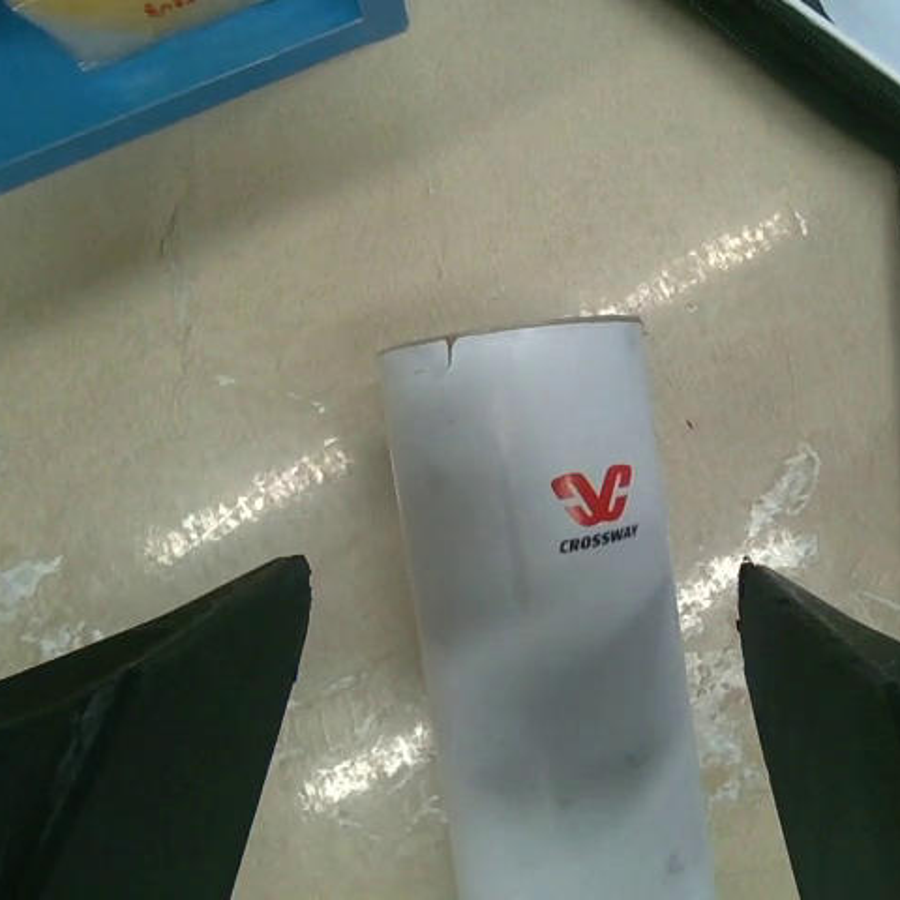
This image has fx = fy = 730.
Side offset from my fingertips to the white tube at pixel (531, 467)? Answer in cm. right 0.2 centimeters
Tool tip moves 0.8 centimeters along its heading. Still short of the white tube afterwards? yes
